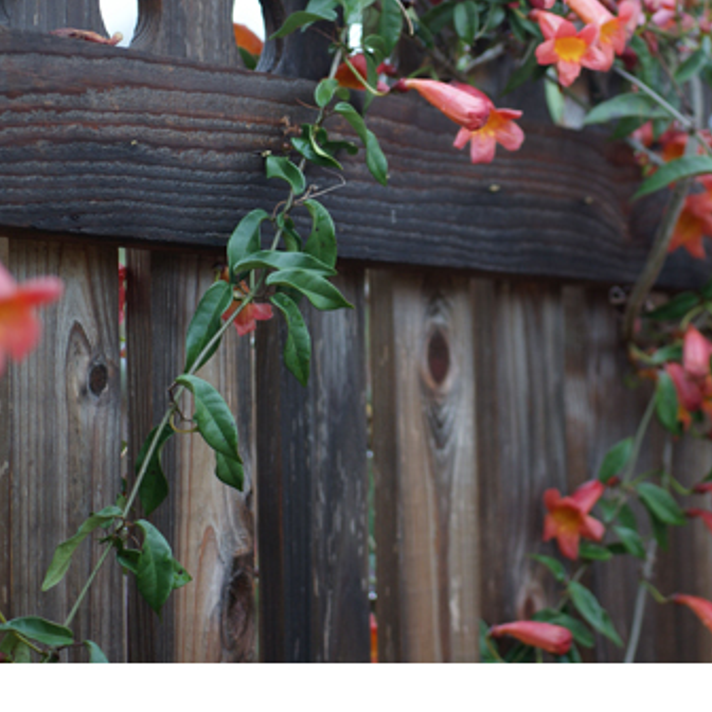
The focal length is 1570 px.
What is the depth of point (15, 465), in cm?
89.4
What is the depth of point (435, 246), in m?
1.065
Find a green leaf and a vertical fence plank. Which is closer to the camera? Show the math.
Green leaf: pixel (217, 429), depth ≈ 84.4 cm
Vertical fence plank: pixel (170, 282), depth ≈ 96.4 cm
Compare the depths: 84.4 < 96.4
Closer: green leaf
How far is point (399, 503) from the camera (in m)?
1.090
